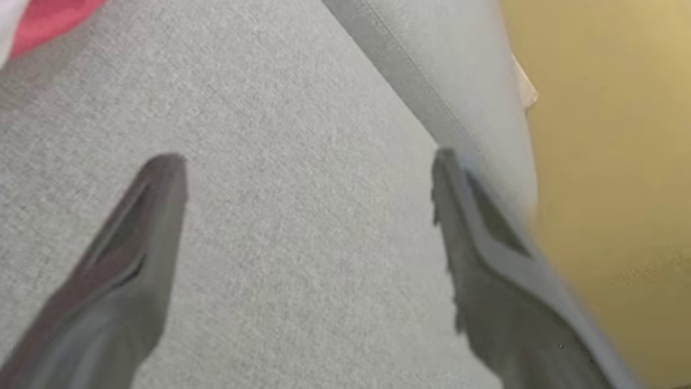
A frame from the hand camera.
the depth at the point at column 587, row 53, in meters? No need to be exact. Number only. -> 1.18
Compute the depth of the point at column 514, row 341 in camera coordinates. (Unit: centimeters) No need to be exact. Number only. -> 8
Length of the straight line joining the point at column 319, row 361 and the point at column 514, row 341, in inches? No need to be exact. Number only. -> 8
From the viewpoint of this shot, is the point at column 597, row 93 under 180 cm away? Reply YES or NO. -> YES
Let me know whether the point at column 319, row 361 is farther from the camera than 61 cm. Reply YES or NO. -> NO
